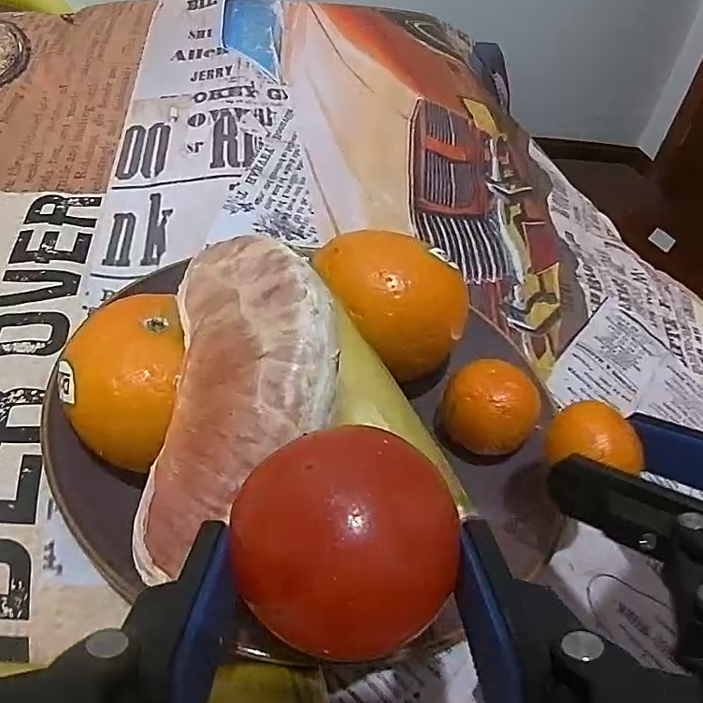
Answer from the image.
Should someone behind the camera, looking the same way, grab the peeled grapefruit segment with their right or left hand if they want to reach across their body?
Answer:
right
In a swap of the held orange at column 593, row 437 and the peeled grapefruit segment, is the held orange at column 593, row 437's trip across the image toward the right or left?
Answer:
left
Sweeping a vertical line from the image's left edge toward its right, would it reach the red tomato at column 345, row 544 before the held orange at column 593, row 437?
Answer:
yes
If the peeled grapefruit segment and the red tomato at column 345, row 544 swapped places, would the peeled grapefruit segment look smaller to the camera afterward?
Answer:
no
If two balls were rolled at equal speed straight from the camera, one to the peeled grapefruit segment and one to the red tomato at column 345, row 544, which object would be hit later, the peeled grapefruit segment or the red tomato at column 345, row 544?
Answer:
the peeled grapefruit segment
